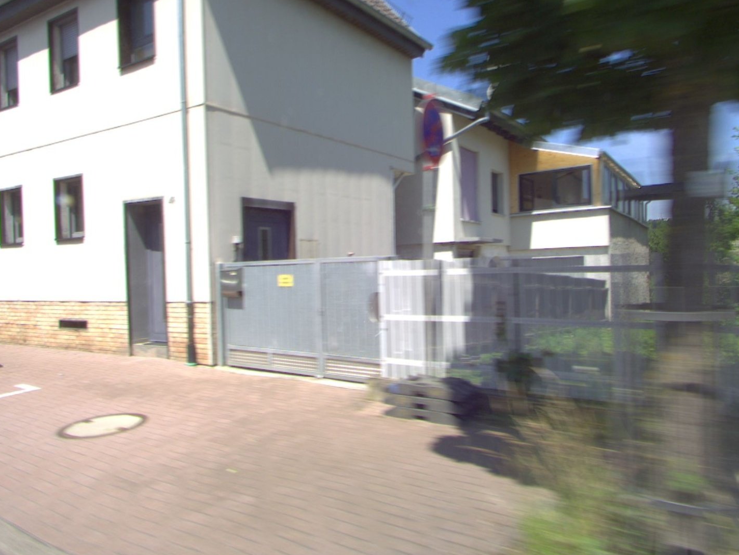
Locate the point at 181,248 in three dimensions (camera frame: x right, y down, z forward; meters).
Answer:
(-2.94, -0.43, 8.03)

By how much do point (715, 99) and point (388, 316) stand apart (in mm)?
3826

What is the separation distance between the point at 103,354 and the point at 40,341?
6.95ft

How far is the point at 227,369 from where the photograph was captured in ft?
25.1

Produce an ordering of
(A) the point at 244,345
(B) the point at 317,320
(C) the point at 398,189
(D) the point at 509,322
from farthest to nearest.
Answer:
(C) the point at 398,189 → (A) the point at 244,345 → (B) the point at 317,320 → (D) the point at 509,322

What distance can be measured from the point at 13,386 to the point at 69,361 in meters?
1.66

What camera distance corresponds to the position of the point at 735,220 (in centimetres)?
194

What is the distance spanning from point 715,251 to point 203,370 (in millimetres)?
6883

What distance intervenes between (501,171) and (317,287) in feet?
33.6

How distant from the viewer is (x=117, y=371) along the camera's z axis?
7.47 metres

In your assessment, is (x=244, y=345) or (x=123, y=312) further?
(x=123, y=312)

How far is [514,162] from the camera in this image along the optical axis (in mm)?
15734

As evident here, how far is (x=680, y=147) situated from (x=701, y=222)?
30 cm

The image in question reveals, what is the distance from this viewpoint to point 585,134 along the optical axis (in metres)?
2.31

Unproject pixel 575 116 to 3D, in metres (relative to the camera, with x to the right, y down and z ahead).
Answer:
(1.01, -0.75, 2.46)

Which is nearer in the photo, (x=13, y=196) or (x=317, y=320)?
(x=317, y=320)

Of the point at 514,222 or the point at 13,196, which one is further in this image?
the point at 514,222

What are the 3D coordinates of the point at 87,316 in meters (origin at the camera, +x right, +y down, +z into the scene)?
(-5.11, 0.67, 9.33)

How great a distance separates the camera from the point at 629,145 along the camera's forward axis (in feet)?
9.41

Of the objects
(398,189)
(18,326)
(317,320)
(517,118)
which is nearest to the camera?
(517,118)

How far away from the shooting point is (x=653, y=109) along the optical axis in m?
2.74

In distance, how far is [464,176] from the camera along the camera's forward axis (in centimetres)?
1345

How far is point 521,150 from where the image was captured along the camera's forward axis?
2814 mm
